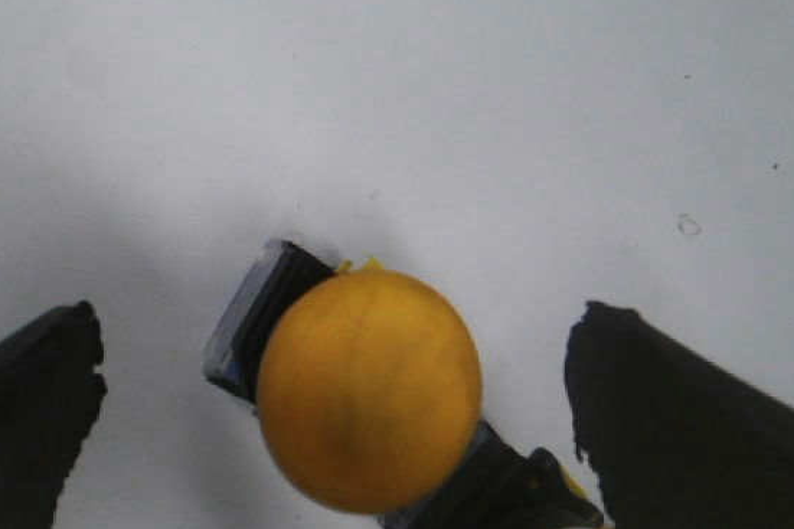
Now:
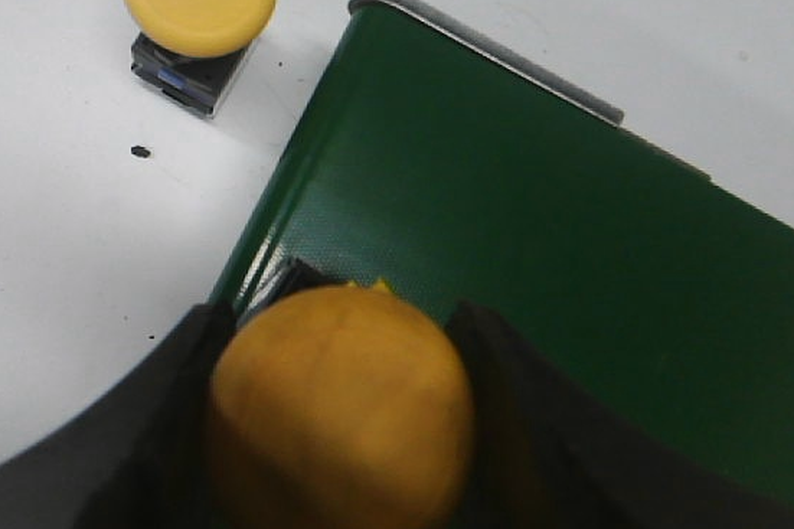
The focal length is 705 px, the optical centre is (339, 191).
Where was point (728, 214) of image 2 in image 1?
out of view
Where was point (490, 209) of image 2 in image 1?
out of view
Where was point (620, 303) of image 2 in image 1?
out of view
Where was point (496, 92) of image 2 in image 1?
out of view
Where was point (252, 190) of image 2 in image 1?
out of view
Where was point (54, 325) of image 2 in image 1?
out of view
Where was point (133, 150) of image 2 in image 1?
out of view
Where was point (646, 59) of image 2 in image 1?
out of view
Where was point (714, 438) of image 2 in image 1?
out of view
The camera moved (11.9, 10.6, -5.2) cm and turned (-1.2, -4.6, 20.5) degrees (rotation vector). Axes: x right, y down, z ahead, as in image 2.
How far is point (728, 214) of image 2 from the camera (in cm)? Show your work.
Same point in image 1: out of view, so can't triangulate
Depth by eye ≈ 20.2 cm
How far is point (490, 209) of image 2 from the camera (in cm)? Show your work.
Same point in image 1: out of view, so can't triangulate
Depth by eye ≈ 18.9 cm
